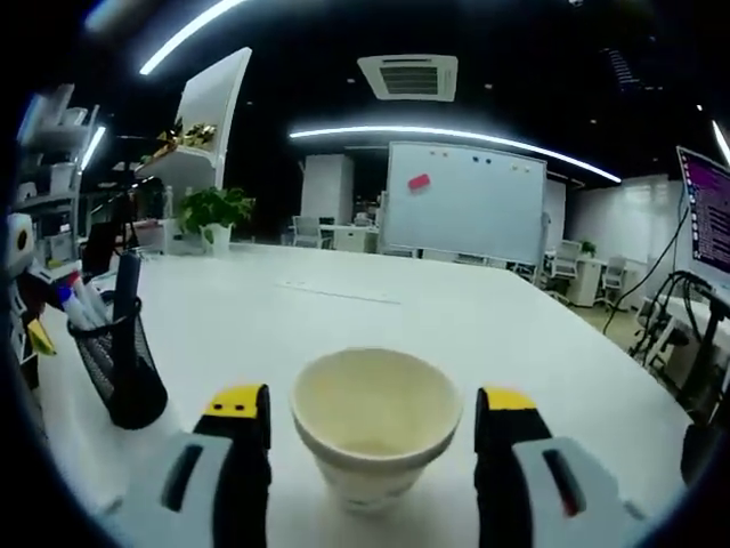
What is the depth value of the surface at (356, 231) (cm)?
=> 321.6 centimeters
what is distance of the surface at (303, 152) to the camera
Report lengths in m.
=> 5.186 meters
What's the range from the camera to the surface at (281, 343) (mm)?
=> 298 millimeters
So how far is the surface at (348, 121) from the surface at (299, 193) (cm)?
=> 252.6 centimeters
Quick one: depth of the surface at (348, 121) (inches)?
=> 138.6 inches
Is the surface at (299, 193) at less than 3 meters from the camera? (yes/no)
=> no
